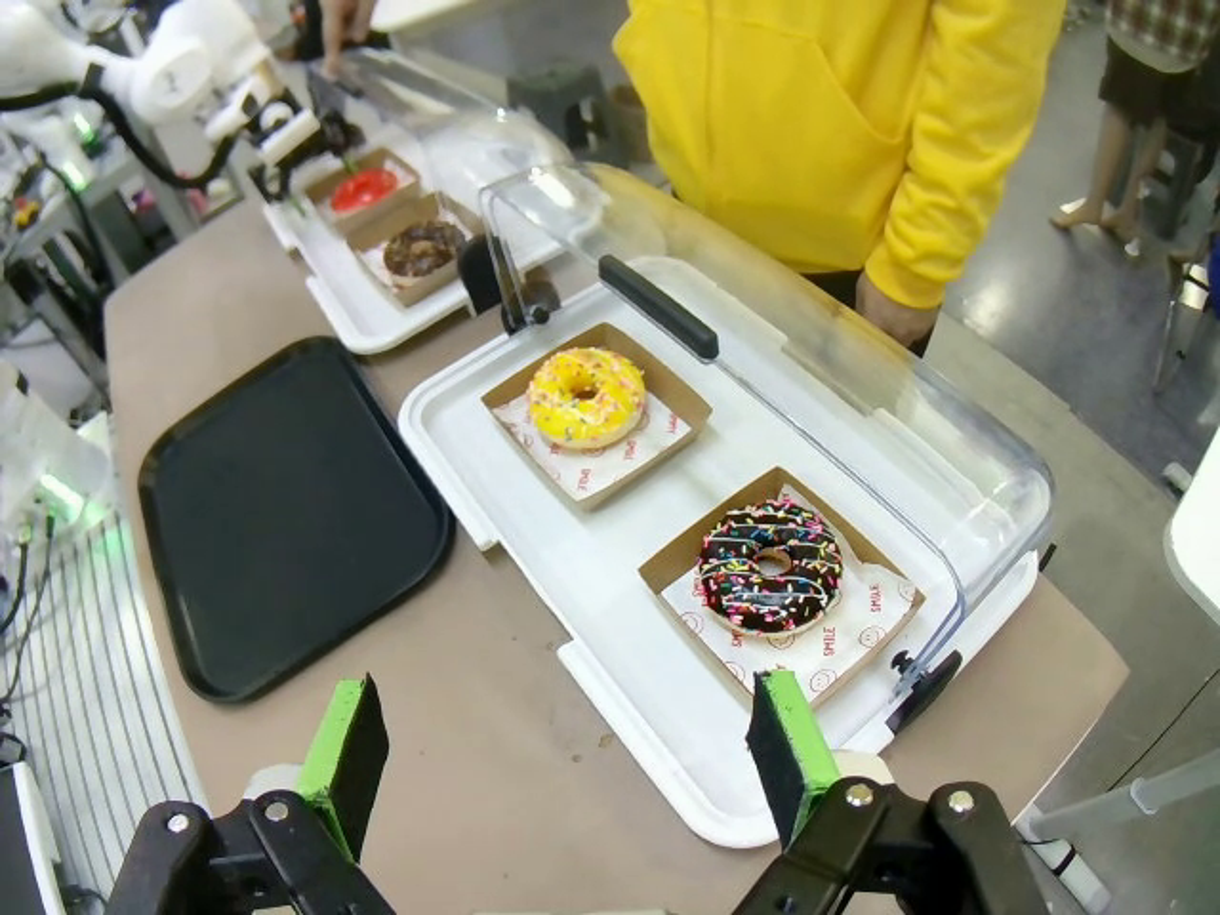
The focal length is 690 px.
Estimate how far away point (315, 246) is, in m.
0.786
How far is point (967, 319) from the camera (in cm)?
177.6
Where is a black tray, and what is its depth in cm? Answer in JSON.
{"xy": [294, 519], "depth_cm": 55.1}
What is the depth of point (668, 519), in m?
0.496
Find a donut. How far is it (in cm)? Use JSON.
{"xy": [755, 601], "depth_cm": 41.6}
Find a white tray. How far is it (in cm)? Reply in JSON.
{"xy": [658, 691], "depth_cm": 42.5}
